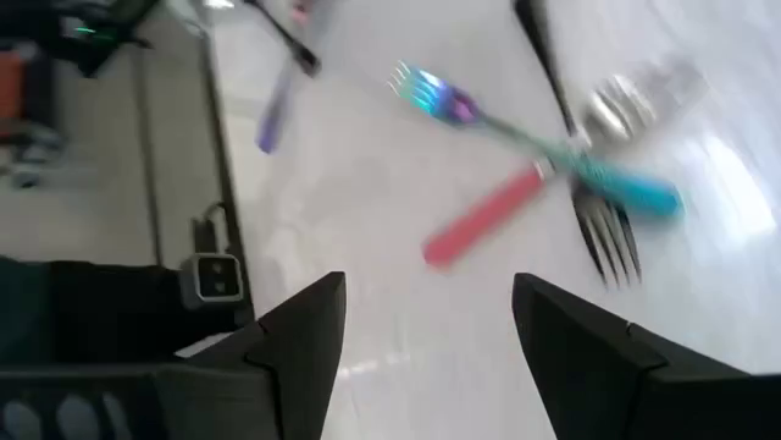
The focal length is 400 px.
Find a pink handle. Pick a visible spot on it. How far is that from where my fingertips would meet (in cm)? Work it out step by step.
Where the fingertips would meet: at (433, 290), depth ≈ 10.9 cm
Pink handle: at (492, 212), depth ≈ 26.3 cm
Ahead = object depth − fingertip depth = 26.3 − 10.9 = 15.4 cm
Right of the fingertips ≈ 5.4 cm
Down from the fingertips ≈ -2.6 cm
Distance = √(ahead² + right² + down²) = √(15.4² + 5.4² + (-2.6)²) = 16.5 cm
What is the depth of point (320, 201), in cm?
35.3
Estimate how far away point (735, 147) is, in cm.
20.6
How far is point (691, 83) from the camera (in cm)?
21.9
